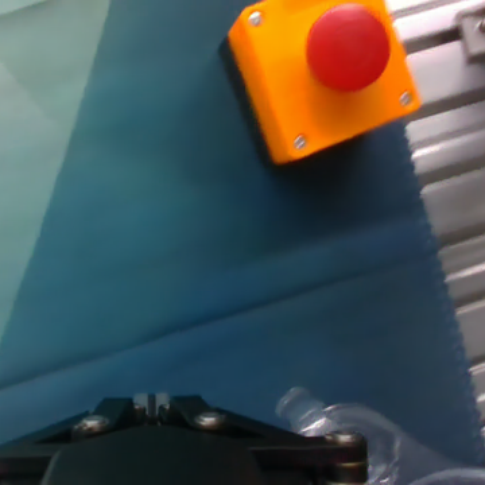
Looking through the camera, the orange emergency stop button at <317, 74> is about 28.4 centimetres away.
